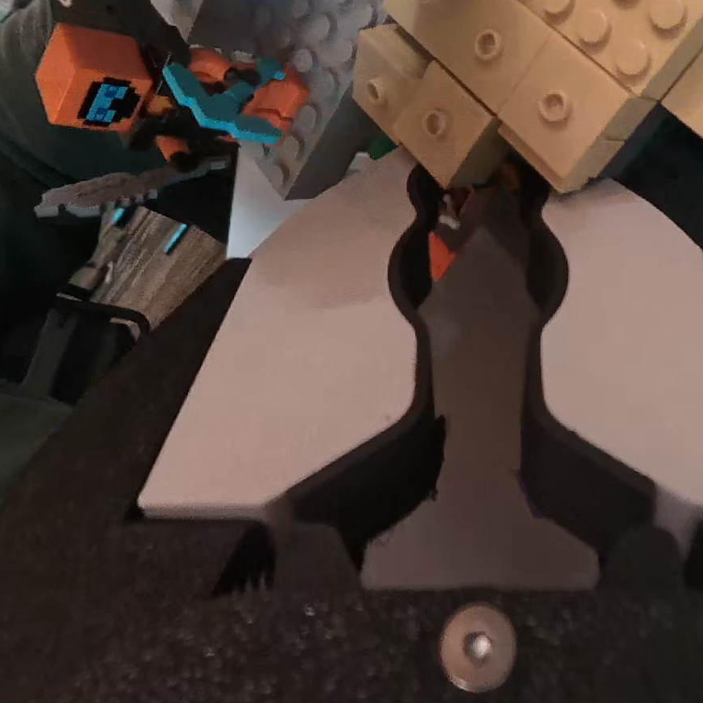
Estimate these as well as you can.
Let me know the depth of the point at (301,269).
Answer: The camera depth at the point at (301,269) is 95 mm.
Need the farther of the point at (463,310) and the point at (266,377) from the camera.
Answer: Looking at the point at (463,310) and the point at (266,377), the one further back is the point at (463,310).
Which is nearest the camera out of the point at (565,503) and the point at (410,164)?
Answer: Of the point at (565,503) and the point at (410,164), the one in front from the camera's view is the point at (565,503).
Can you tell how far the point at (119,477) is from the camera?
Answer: Measured from the camera, the point at (119,477) is 76 mm away.
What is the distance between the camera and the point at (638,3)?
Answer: Seen from the camera, the point at (638,3) lies at a depth of 81 mm.
